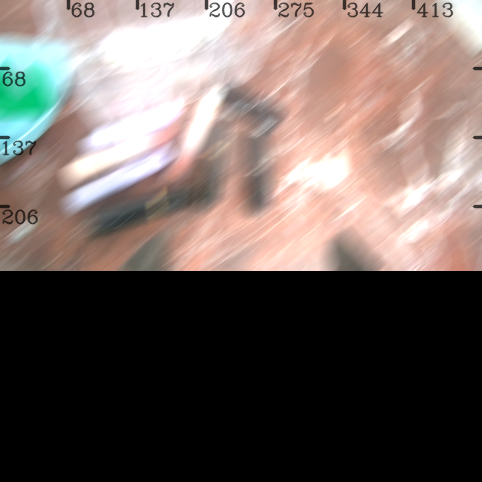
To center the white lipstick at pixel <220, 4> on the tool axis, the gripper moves 2.9 centimetres left and 7.2 centimetres up.
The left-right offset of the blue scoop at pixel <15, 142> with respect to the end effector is 17.9 centimetres left.
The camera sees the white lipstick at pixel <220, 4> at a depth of 26.8 centimetres.
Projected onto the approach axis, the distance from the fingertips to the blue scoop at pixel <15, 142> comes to 9.0 centimetres.
